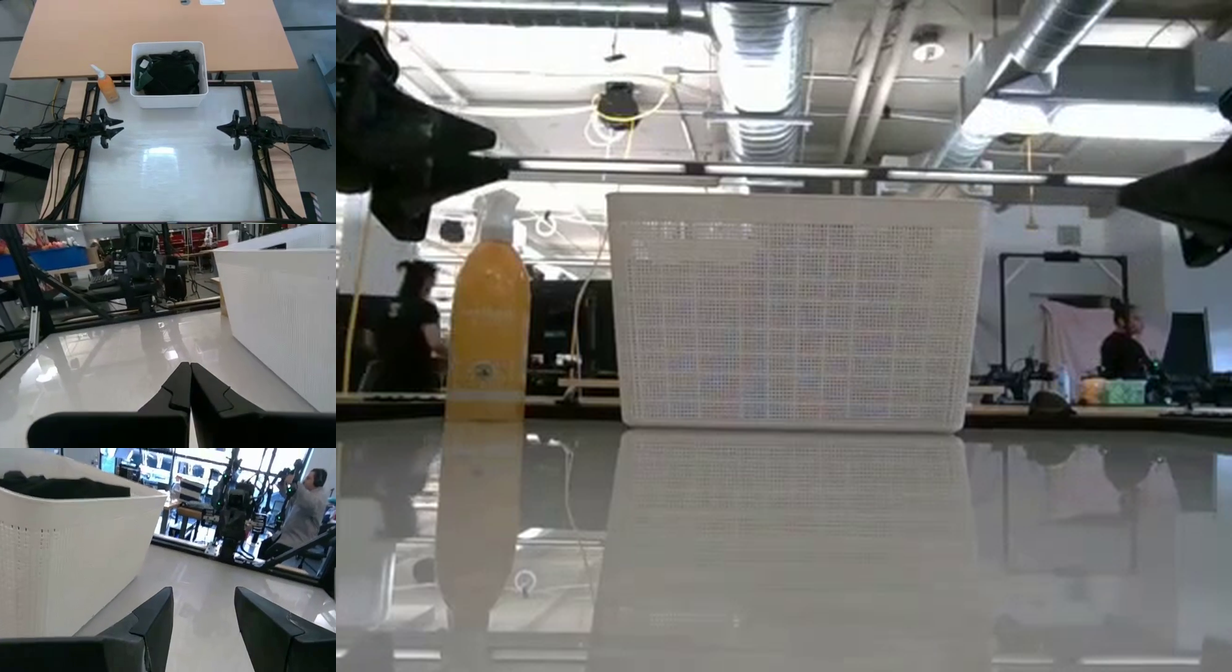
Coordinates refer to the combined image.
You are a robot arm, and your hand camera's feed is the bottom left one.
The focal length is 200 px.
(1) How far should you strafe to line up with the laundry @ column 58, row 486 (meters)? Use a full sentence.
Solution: The left/right displacement of the laundry @ column 58, row 486 relative to the tool tip is 0.256 meters left.
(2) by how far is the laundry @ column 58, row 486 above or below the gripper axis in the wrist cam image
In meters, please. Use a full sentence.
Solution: Measured in the wrist cam image, the laundry @ column 58, row 486's vertical distance from the end effector's aim line is 0.062 meters up.
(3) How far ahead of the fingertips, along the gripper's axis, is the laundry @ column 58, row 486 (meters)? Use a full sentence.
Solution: The forward offset of the laundry @ column 58, row 486 from the gripper's fingertips along the approach axis is 0.316 meters.
